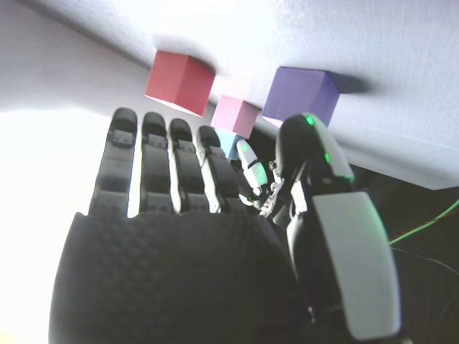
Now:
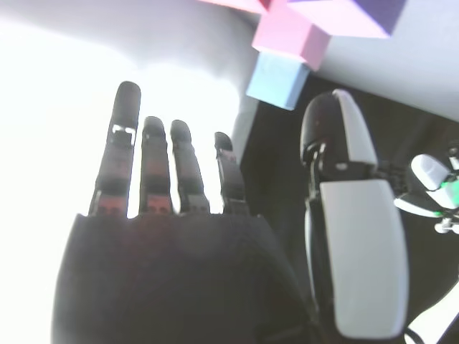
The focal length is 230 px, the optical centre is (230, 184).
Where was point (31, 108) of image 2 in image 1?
[83, 151]
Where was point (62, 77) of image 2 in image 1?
[103, 136]
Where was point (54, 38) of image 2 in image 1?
[103, 115]
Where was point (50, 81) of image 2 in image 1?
[96, 137]
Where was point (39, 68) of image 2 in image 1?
[92, 130]
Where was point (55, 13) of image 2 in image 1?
[106, 103]
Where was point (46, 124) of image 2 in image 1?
[89, 161]
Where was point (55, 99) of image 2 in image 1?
[97, 148]
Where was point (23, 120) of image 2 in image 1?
[77, 158]
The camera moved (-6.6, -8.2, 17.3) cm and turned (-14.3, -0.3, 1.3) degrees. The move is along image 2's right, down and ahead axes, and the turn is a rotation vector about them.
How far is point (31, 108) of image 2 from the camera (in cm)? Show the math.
Same point in image 1: (83, 151)
Lens distortion: too large to triangulate
Depth ≈ 25.4 cm
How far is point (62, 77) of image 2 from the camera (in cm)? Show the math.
Same point in image 1: (103, 136)
Lens distortion: too large to triangulate
Depth ≈ 26.1 cm
